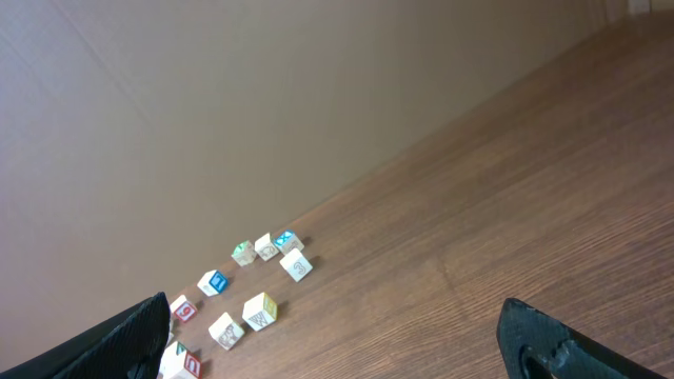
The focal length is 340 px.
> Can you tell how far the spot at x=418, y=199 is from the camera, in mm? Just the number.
476
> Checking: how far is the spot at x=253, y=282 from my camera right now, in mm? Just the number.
542
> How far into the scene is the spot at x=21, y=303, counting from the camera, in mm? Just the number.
682
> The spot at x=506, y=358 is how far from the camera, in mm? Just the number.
91
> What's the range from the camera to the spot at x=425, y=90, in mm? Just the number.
586
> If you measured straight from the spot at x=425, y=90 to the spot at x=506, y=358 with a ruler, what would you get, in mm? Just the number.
551
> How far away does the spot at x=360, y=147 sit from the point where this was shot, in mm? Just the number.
616
